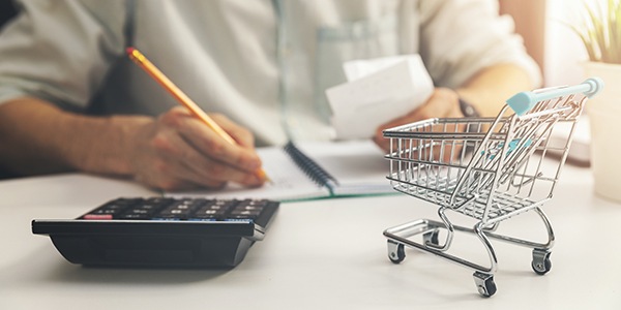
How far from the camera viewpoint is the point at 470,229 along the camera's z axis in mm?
519

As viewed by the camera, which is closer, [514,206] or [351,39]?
[514,206]

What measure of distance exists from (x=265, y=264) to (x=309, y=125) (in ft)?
2.13

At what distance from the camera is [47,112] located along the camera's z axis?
954 millimetres

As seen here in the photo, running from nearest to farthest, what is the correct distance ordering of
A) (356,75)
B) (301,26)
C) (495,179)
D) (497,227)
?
(495,179), (497,227), (356,75), (301,26)

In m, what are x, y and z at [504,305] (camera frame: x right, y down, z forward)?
(0.13, 0.10, 0.42)

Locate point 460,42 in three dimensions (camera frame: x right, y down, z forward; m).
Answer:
(0.27, -0.20, 1.17)

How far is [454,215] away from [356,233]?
0.11 metres

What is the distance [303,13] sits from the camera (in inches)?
44.6

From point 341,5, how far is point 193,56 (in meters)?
0.29

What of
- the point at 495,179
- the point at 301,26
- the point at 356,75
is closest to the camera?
the point at 495,179

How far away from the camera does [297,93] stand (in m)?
1.16

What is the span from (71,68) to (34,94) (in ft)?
0.22

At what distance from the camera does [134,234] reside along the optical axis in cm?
48

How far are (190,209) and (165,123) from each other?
0.84 feet

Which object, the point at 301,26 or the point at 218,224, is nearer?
the point at 218,224

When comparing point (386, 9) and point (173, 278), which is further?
point (386, 9)

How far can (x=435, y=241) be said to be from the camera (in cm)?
54

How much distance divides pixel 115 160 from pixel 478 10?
2.33 ft

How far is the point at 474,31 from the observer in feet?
3.82

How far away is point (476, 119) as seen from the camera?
0.52 meters

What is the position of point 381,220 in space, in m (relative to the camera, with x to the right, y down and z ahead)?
(0.07, 0.06, 0.62)

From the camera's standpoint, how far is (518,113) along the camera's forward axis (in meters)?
0.40
